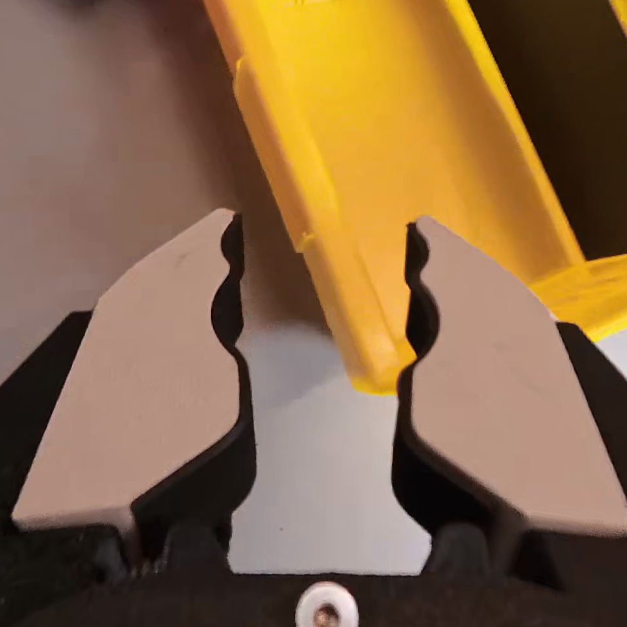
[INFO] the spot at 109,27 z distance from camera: 23.7 cm
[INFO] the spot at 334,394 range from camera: 24.2 cm
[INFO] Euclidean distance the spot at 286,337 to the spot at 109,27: 16.9 cm
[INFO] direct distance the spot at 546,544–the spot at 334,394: 17.9 cm
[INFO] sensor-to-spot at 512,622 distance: 5.3 cm
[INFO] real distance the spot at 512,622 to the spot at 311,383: 18.8 cm
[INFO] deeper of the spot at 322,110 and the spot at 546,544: the spot at 322,110
